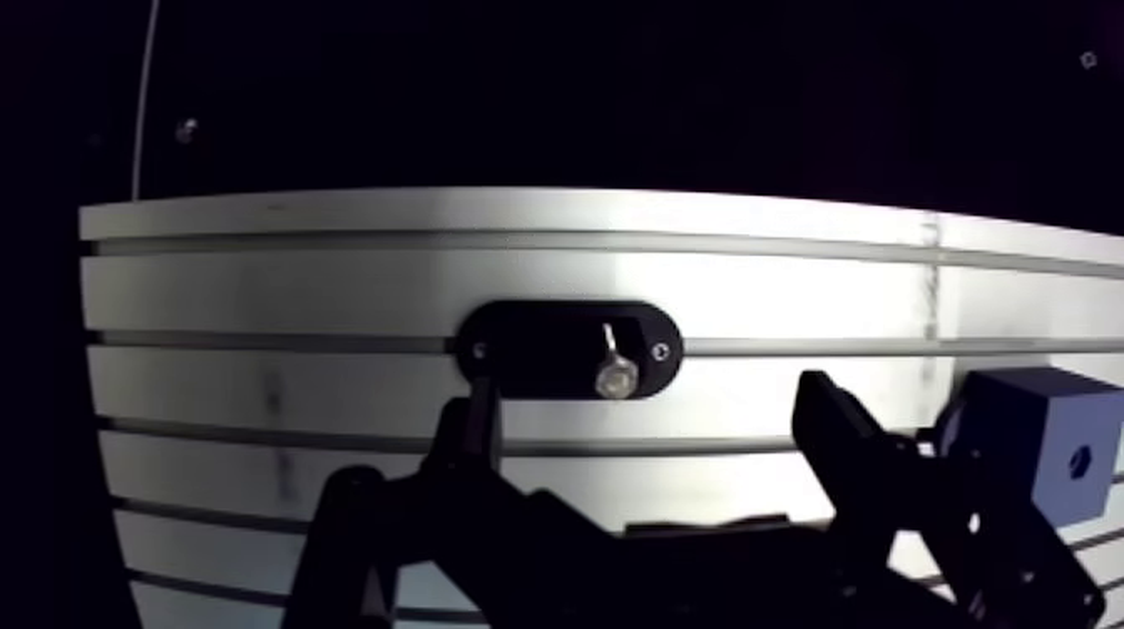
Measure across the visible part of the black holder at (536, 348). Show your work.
Real size: about 4.5 cm
Opposite edges: (566, 300), (566, 398)
Apparent size = 398 - 300 = 98 px
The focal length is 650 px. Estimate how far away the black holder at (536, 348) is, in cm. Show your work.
Distance = focal length * real size / apparent size = 650 * 4.5 / 98 = 29.8 cm
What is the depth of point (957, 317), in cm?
30.1
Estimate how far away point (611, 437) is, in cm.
30.7
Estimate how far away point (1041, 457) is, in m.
0.24
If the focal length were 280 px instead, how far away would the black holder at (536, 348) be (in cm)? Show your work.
Distance = focal length * real size / apparent size = 280 * 4.5 / 98 = 12.9 cm
